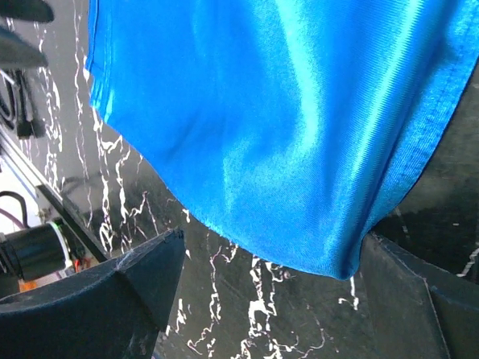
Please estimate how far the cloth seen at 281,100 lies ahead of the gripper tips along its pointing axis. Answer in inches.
2.0

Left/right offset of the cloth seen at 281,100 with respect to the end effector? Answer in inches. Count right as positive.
0.2

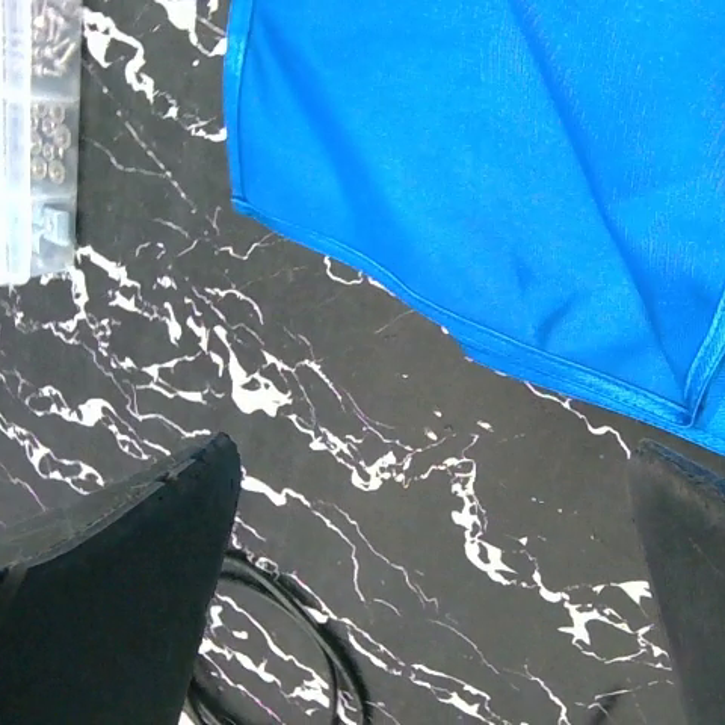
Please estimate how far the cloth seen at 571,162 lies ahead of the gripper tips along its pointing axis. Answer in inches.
5.3

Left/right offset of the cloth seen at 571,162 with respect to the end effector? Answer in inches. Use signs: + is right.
2.0

